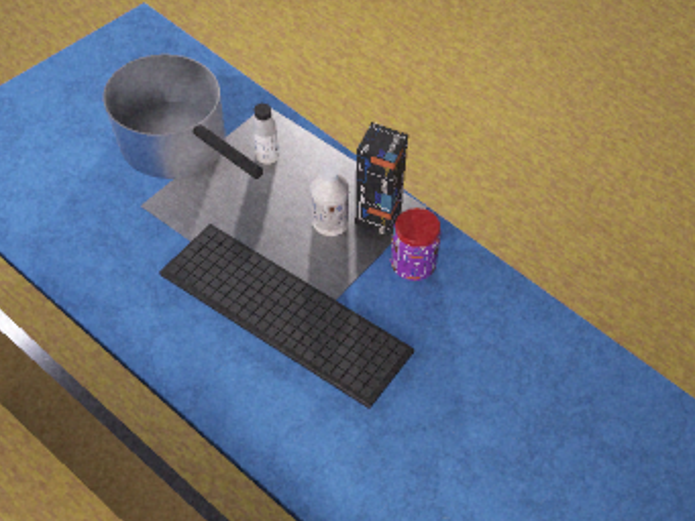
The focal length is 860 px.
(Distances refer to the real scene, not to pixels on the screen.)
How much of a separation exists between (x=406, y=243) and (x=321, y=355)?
232 mm

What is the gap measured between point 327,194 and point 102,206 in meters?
0.414

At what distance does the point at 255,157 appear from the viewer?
1670 mm

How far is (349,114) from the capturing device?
293.7 cm

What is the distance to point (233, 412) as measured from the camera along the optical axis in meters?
1.365

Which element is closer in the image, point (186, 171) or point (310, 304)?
point (310, 304)

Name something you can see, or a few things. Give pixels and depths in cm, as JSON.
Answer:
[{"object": "jar", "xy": [416, 245], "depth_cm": 142.7}, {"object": "bottle", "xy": [331, 202], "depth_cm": 148.9}, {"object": "keyboard", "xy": [288, 314], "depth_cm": 144.9}]

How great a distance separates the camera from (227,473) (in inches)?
86.74

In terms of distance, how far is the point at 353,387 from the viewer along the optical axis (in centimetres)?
137.0

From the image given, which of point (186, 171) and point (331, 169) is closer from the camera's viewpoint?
point (331, 169)

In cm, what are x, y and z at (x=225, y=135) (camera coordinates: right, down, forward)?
(-22.8, -23.4, 168.6)

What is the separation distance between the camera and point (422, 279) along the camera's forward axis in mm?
1514

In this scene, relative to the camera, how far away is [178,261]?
4.950 feet

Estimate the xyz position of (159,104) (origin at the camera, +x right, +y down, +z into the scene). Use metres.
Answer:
(-0.357, -0.297, 1.738)

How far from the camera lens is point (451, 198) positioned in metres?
2.736

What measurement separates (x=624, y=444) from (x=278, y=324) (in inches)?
23.53

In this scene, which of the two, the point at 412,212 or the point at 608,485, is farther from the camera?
the point at 412,212

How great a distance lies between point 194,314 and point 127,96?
469 mm
